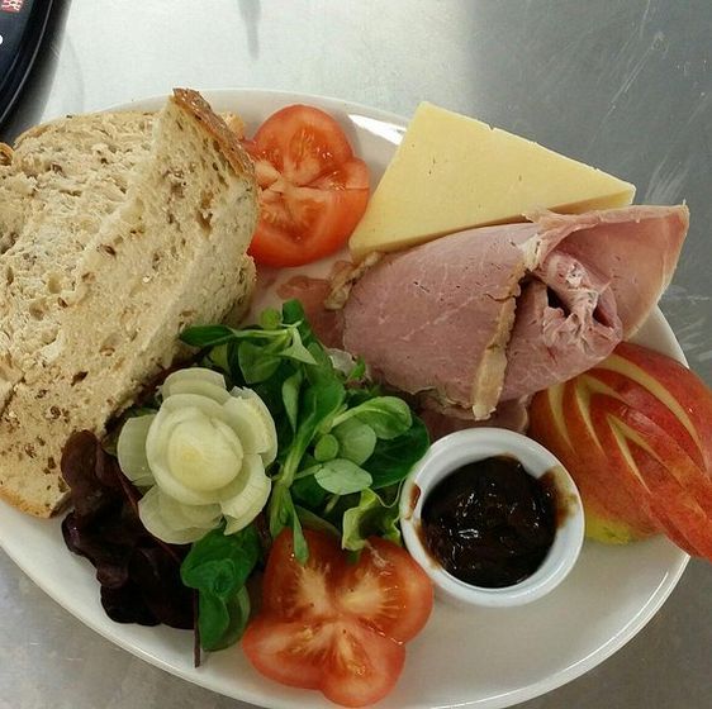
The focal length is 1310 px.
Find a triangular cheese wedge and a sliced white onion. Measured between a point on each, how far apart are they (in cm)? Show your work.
Triangular cheese wedge: pixel (473, 184), depth ≈ 48.8 cm
Sliced white onion: pixel (162, 446), depth ≈ 42.8 cm
Difference across the image ≈ 14.2 cm
Depth difference = 48.8 - 42.8 = 6.0 cm
Total distance = sqrt(difference across the image^2 + depth difference^2) = sqrt(14.2^2 + 6.0^2) = 15.4 cm
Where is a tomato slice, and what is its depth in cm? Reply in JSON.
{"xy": [338, 619], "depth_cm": 43.6}
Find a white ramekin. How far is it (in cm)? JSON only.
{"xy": [480, 451], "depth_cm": 46.6}
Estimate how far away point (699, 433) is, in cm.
46.5
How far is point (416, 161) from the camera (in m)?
0.491
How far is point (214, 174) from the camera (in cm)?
46.2
